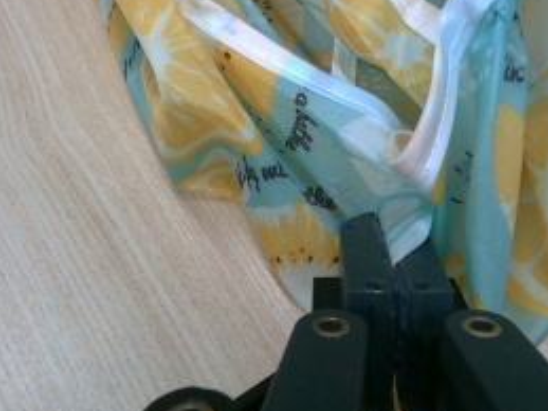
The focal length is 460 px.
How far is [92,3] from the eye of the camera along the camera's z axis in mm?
168

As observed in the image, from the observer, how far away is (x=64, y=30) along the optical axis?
0.538ft

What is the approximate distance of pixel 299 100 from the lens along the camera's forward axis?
3.72 inches

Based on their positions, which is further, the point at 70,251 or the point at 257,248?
the point at 70,251

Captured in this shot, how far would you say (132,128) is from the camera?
145 millimetres

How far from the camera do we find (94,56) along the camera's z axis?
15.9 centimetres

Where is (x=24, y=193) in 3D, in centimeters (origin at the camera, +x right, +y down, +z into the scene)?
(-7.0, -0.3, 14.1)

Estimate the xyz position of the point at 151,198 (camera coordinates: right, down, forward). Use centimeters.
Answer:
(-3.4, -0.2, 13.5)

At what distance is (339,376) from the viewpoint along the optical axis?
0.059m

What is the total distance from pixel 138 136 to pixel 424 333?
0.104 meters

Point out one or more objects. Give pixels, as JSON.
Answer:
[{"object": "hem", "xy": [413, 208]}]

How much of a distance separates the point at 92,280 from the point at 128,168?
1.31 inches

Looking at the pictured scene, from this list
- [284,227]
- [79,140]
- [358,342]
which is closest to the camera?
[358,342]

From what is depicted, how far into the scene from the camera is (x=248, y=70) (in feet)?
0.344

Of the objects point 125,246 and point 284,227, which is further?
point 125,246

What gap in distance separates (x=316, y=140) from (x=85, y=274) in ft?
0.244

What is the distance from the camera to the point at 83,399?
11.7 centimetres

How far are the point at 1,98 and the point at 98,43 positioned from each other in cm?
3.4
